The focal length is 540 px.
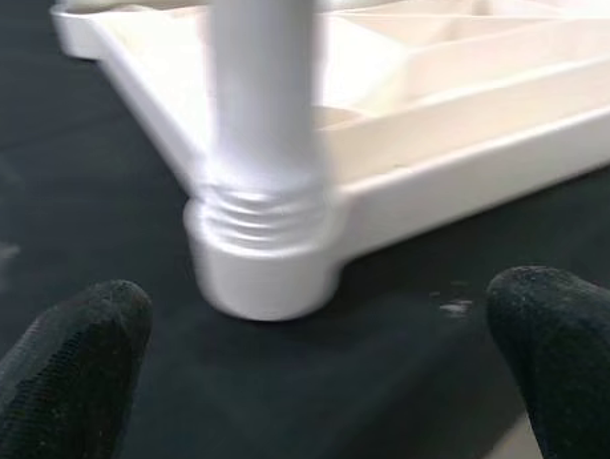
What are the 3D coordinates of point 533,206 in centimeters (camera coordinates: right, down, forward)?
(11.8, -1.2, 28.4)

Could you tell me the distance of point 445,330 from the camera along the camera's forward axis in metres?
0.22

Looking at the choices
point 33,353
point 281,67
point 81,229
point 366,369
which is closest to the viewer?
point 33,353

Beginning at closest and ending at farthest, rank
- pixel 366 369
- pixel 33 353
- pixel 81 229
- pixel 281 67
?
pixel 33 353 → pixel 281 67 → pixel 366 369 → pixel 81 229

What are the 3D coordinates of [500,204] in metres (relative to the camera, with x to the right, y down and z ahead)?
(0.100, -0.013, 0.283)

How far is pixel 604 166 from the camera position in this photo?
0.32m

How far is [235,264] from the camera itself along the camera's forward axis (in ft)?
0.63

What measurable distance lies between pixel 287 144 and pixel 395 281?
91 mm

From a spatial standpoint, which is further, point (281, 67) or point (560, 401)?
point (281, 67)

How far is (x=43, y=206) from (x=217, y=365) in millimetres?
140

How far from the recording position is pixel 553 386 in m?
0.08

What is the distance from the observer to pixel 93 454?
2.81 inches

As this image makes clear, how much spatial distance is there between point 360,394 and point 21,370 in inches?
5.68

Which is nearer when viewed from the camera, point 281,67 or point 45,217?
point 281,67

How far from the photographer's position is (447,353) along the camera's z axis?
209 mm

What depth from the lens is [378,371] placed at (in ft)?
0.66

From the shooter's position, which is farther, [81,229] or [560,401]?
[81,229]

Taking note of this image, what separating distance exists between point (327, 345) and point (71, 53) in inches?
13.81

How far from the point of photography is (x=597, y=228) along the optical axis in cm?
27.4

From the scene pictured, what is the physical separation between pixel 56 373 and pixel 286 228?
0.402 ft

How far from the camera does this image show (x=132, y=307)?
91 mm

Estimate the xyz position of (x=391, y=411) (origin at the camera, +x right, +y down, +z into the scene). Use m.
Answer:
(0.030, 0.063, 0.189)

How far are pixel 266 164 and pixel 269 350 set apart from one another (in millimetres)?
73
